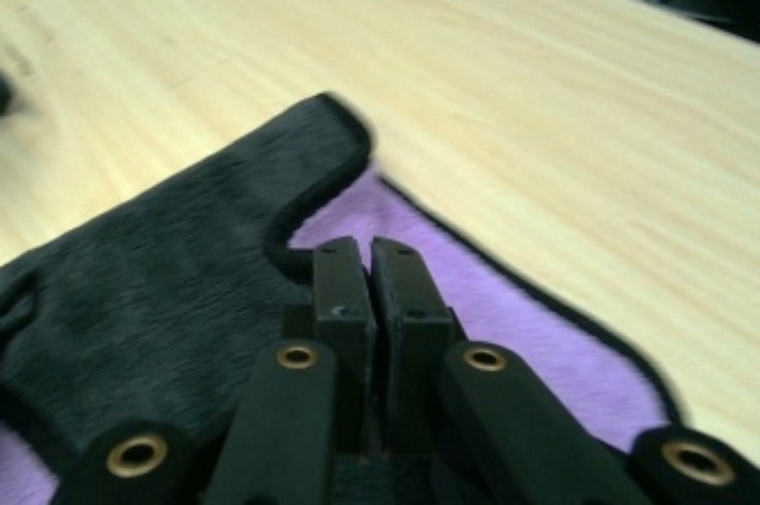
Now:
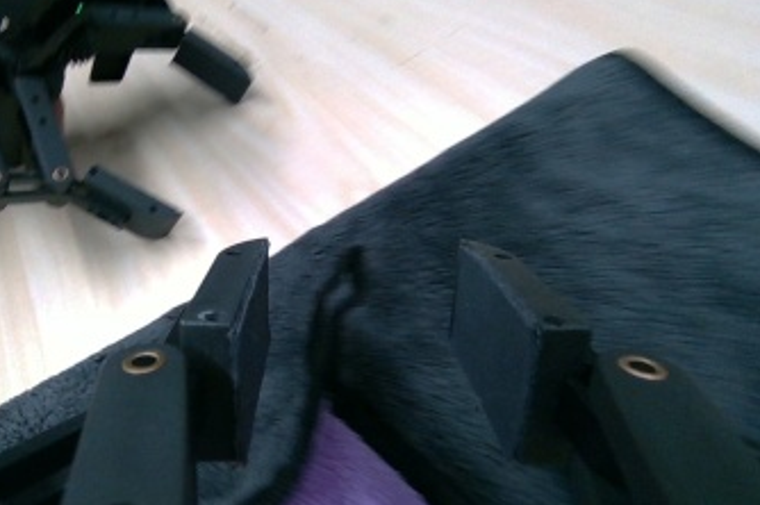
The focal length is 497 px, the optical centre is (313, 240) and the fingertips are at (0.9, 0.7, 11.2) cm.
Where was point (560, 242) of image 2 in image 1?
[249, 263]
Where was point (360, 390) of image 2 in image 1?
[33, 405]
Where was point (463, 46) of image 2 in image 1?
[230, 75]
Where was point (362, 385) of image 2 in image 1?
[35, 400]
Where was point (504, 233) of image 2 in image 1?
[204, 254]
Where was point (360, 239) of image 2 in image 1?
[68, 262]
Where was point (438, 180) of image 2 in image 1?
[151, 205]
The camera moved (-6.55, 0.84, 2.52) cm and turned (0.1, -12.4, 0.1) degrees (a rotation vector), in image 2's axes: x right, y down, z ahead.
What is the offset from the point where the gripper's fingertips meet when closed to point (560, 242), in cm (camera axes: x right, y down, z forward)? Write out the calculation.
Match in image 1: (249, 263)
Lens distortion: small
With the camera's turn undone = (249, 263) rotated by (-0.1, 12.4, -0.1) degrees = (357, 264)
Parallax in x = 357 − 560 = -203 px
Pixels from centre = 357 − 313 = 44 px
Depth = (focal length × move right − pixels from centre × move ahead) / parallax = (497 × (-6.55) − 44 × 2.52) / (-203) = (-3255.35 − 110.88) / (-203) = -3366.23 / (-203) = 16.6 cm
Right of the camera = (x − centre x) × depth / focal length = (560 − 313) × 16.6 / 497 = 8.2 cm
Down from the camera = (y − centre y) × depth / focal length = (242 − 240) × 16.6 / 497 = 0.1 cm
Offset = (right, down, depth) − fingertips = (8.2, 0.1, 16.6) − (0.9, 0.7, 11.2) = (7.3, -0.6, 5.4) cm
Between the fingers? no
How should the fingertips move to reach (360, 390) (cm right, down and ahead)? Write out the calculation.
Match in image 1: (33, 405)
Lens distortion: small
With the camera's turn undone = (33, 405) rotated by (-0.1, 12.4, -0.1) degrees = (161, 392)
Parallax in x = 161 − 360 = -199 px
Pixels from centre = 161 − 313 = -152 px
Depth = (focal length × move right − pixels from centre × move ahead) / parallax = (497 × (-6.55) − (-152) × 2.52) / (-199) = (-3255.35 − (-383.04)) / (-199) = -2872.31 / (-199) = 14.4 cm
Right of the camera = (x − centre x) × depth / focal length = (360 − 313) × 14.4 / 497 = 1.4 cm
Down from the camera = (y − centre y) × depth / focal length = (390 − 240) × 14.4 / 497 = 4.3 cm
Offset = (right, down, depth) − fingertips = (1.4, 4.3, 14.4) − (0.9, 0.7, 11.2) = (0.5, 3.6, 3.2) cm
Between the fingers? no
